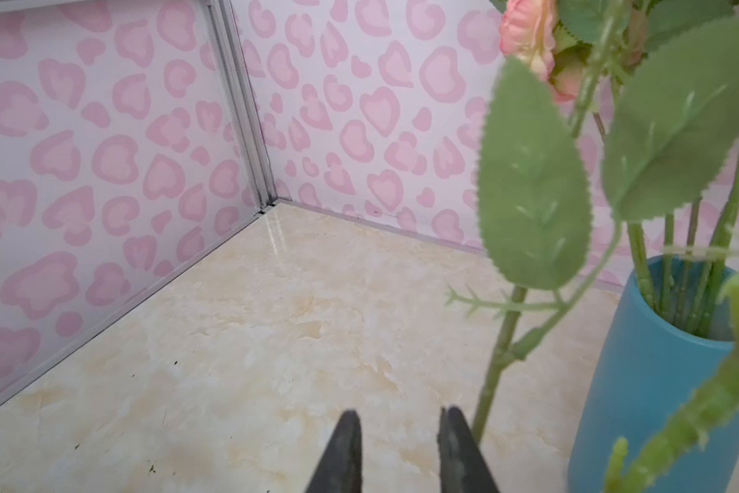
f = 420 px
Query: When adding a border on one side to centre the peach bloom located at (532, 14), which side gets the border, left or right?
Result: Right
Query: To approach the blue vase from its side facing toward the gripper, should you come in from the right or left, in the camera's view?
Result: Left
Query: A horizontal line sweeps down the photo from the top edge. Which of the peach bloom or the blue vase does it touch first?
Result: The peach bloom
Query: If this picture were rotated 180 degrees, would the peach bloom end up to the right or left of the blue vase?
Result: Right
